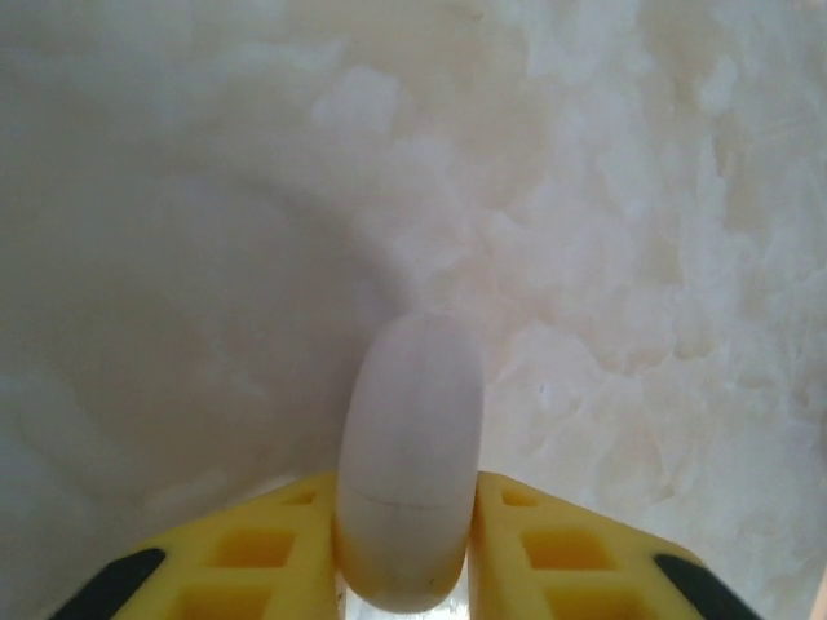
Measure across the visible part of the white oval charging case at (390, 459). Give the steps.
Actual size ≈ 2.0 cm
Endpoints: (339, 454), (477, 470)
Apparent size = √((477 - 339)² + (470 - 454)²) = 139 px
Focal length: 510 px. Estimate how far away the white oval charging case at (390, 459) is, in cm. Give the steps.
Depth = focal length · actual size / apparent size = 510 · 2.0 / 139 = 7.3 cm
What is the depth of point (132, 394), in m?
0.090
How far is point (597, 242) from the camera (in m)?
0.143
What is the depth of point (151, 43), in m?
0.091
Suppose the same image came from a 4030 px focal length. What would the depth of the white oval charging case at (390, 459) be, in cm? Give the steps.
Depth = focal length · actual size / apparent size = 4030 · 2.0 / 139 = 58.0 cm
